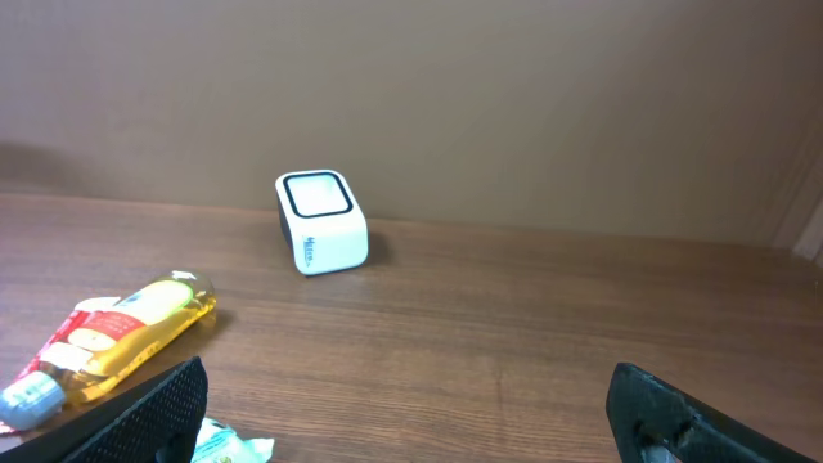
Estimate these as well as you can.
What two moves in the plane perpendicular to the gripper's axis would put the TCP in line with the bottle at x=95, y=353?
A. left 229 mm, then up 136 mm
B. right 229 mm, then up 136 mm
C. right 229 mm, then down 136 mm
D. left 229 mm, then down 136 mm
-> D. left 229 mm, then down 136 mm
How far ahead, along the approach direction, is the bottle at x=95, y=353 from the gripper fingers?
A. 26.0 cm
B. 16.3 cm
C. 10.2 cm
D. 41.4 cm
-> B. 16.3 cm
